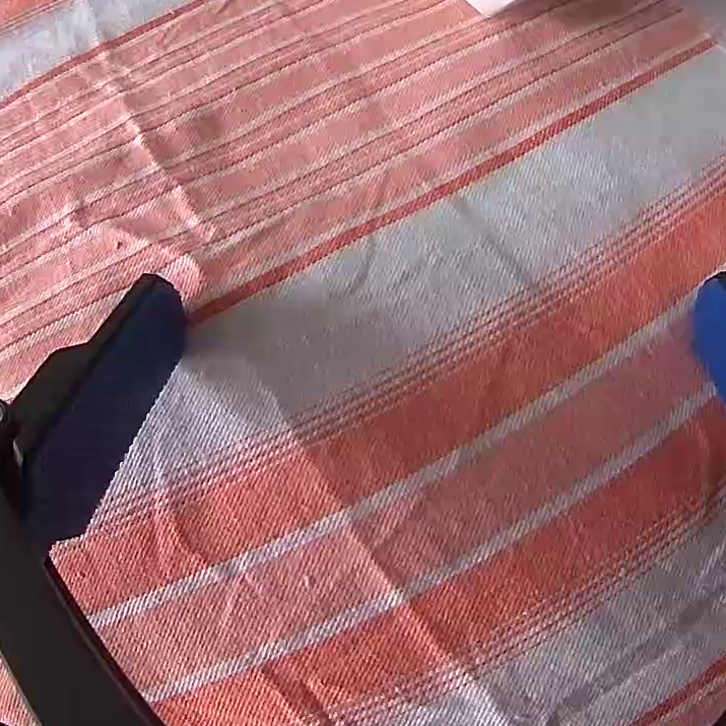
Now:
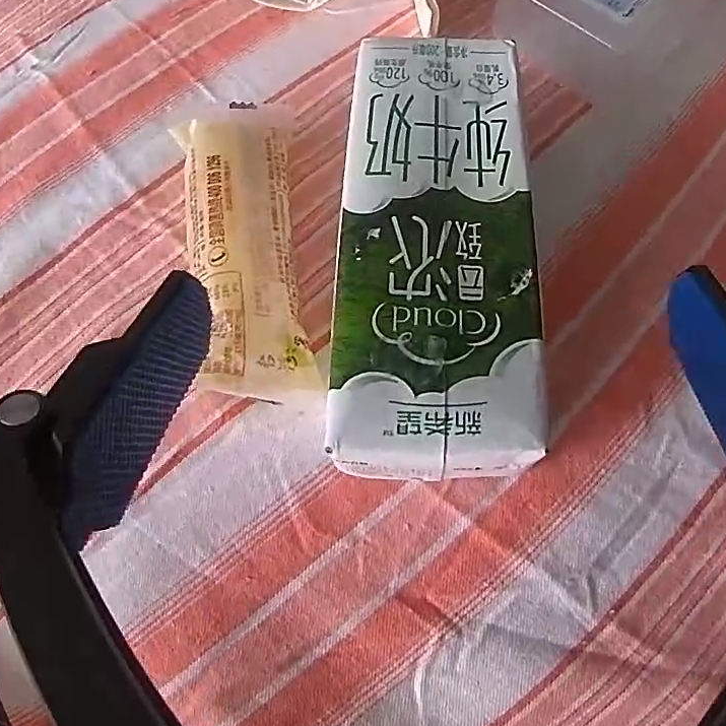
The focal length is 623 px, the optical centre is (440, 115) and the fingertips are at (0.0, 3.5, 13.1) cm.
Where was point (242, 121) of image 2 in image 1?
out of view
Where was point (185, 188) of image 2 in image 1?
[159, 47]
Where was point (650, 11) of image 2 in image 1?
out of view
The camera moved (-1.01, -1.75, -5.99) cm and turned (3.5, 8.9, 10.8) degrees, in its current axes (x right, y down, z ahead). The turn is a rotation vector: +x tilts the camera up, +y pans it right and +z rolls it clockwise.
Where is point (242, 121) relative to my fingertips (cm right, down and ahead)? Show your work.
In image 1: out of view, so can't triangulate
Depth ≈ 19.4 cm
Right of the camera ≈ -6.4 cm
Down from the camera ≈ 0.2 cm
From the fingertips = (right, down, depth) − fingertips = (-6.4, 0.2, 19.4) − (0.0, 3.5, 13.1) = (-6.4, -3.3, 6.3) cm
Between the fingers? no
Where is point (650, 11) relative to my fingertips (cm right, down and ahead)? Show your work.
In image 1: out of view, so can't triangulate
Depth ≈ 21.4 cm
Right of the camera ≈ 7.6 cm
Down from the camera ≈ -3.8 cm
From the fingertips = (right, down, depth) − fingertips = (7.6, -3.8, 21.4) − (0.0, 3.5, 13.1) = (7.6, -7.3, 8.3) cm
Between the fingers? no
